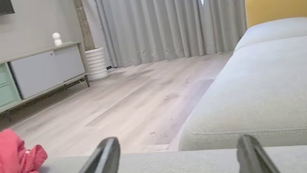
Could you figure out which of pixel (231,71) and pixel (250,45) is farther away?
=> pixel (250,45)
Pixel (147,80) or pixel (21,120), which one's closer?
=> pixel (21,120)
From this vantage point, how far off is pixel (55,97)? Use centimeters. No need to be exact. Spell it out.
=> three hundred thirteen centimetres
the depth at pixel (92,169)? Use centimeters. No need to be exact. Spell it out.
=> nine centimetres
How far does the camera sit from pixel (179,77)? Use centimeters. No need to be exact. Spell it out.
=> two hundred seventy-nine centimetres
Please estimate how far pixel (231,71) lies from pixel (250,45). Use centimeters. No need to be exact. Spell it out.
=> fifty-two centimetres
